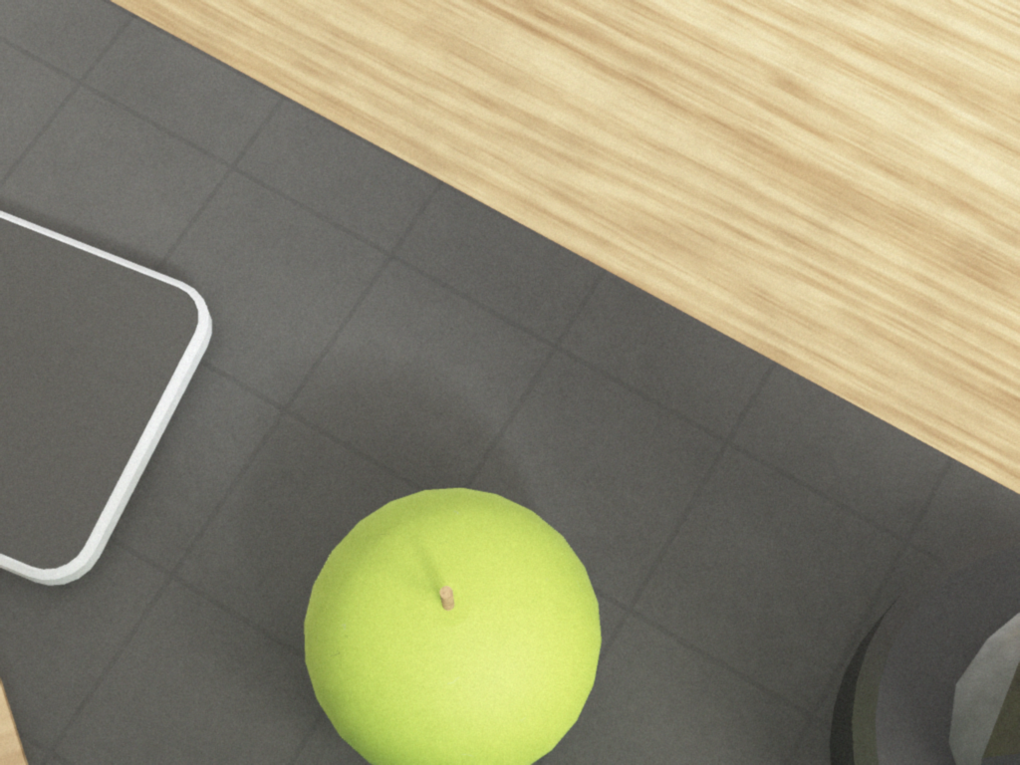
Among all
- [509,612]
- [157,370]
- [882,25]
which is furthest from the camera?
[882,25]

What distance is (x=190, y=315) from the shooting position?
0.412 metres

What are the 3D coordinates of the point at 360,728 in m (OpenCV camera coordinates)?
(-0.030, 0.069, 0.348)

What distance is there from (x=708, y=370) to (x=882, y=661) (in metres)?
0.089

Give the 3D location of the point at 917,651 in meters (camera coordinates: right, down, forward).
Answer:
(0.084, 0.055, 0.359)

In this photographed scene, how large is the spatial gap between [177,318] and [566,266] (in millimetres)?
94

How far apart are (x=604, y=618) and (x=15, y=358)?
150mm

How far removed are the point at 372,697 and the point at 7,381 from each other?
127 mm

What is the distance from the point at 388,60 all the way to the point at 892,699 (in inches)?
36.39

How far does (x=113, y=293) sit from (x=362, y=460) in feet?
0.234

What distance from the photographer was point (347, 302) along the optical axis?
0.425 m

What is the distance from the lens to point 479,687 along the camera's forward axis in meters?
0.338

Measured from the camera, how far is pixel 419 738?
0.342 metres

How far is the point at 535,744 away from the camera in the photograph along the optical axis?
1.150 feet

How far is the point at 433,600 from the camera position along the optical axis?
0.341 metres

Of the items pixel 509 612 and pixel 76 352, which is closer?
pixel 509 612

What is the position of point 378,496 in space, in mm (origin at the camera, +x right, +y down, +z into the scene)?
(-31, 27, 408)

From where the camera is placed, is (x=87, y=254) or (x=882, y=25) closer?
(x=87, y=254)

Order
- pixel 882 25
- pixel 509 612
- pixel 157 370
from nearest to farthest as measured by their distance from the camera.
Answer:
pixel 509 612
pixel 157 370
pixel 882 25

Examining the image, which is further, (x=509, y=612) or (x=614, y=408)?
(x=614, y=408)

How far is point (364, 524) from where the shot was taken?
1.182 feet

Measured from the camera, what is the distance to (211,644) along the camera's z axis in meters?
0.396

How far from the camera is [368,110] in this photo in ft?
3.953
